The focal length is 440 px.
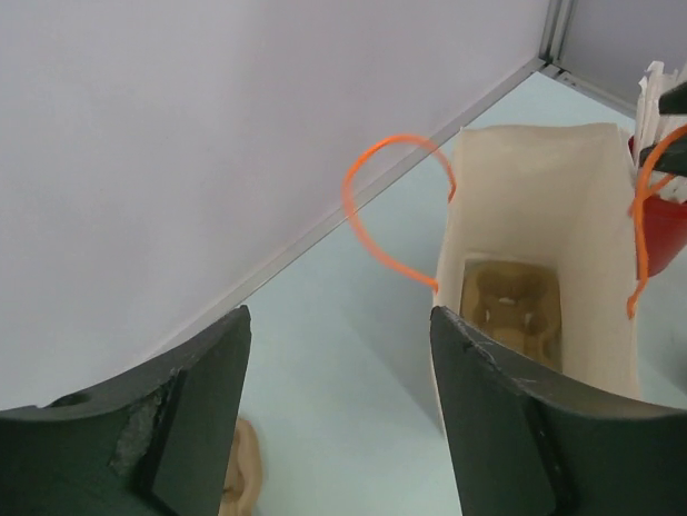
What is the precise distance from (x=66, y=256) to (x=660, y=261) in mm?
644

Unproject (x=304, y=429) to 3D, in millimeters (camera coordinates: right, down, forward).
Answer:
(-47, 205, 515)

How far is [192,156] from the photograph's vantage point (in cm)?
45.7

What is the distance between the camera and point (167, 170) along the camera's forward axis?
0.448m

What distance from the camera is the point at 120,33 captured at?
347 millimetres

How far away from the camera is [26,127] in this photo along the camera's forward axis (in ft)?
1.138

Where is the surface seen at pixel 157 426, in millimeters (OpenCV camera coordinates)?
(-33, 30, 76)

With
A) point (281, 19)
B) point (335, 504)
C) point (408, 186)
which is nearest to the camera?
point (281, 19)

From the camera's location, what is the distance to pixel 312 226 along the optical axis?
65.9 centimetres

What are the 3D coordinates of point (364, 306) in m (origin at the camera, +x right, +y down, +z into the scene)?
(0.027, 0.064, 0.578)

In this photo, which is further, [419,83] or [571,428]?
[419,83]

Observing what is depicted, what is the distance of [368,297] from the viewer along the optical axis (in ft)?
1.913

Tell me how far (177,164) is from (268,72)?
0.440 ft

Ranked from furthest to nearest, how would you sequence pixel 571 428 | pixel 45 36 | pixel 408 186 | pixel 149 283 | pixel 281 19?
pixel 408 186
pixel 149 283
pixel 281 19
pixel 45 36
pixel 571 428

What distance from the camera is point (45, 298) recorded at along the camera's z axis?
453 millimetres

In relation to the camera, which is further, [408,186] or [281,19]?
[408,186]

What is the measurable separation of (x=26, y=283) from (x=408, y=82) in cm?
51.1

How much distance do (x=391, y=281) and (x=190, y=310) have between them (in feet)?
0.932

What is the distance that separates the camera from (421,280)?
574 mm

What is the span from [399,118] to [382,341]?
1.052ft

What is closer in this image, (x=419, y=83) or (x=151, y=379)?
(x=151, y=379)

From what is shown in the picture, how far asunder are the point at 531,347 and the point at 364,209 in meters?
0.303

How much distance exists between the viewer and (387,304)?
573 mm
